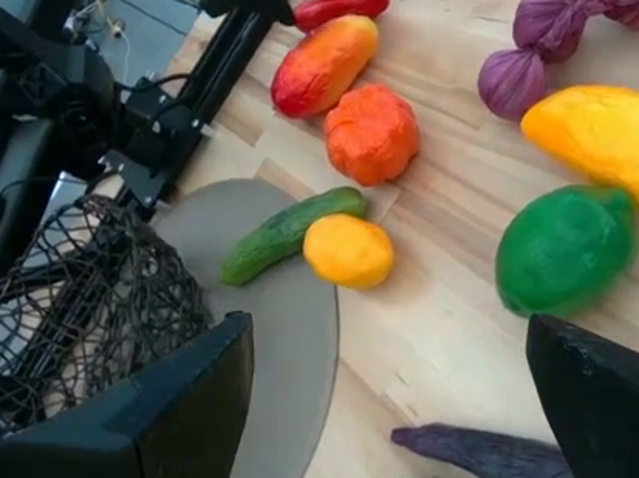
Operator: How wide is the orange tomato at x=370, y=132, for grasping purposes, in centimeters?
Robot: Approximately 7 centimeters.
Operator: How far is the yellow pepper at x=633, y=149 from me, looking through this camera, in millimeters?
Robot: The camera is 269 millimeters from the yellow pepper at x=633, y=149.
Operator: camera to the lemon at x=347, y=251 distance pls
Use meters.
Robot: Roughly 0.36 meters.
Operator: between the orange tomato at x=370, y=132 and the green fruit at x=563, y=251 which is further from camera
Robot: The orange tomato is further away.
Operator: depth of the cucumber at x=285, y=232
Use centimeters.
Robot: 43 centimeters or so.
